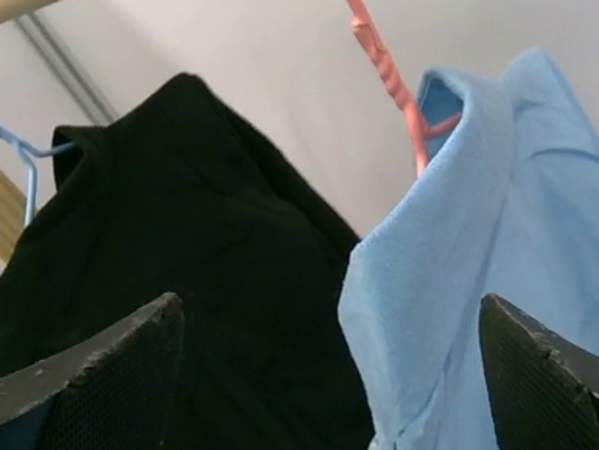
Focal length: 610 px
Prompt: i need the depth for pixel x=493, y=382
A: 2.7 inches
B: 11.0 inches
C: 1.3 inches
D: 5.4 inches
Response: D

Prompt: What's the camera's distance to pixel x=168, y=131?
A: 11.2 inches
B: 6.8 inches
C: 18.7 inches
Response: C

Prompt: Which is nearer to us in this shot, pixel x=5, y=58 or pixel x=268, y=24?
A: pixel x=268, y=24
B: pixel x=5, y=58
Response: A

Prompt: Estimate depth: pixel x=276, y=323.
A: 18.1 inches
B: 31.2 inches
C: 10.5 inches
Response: A

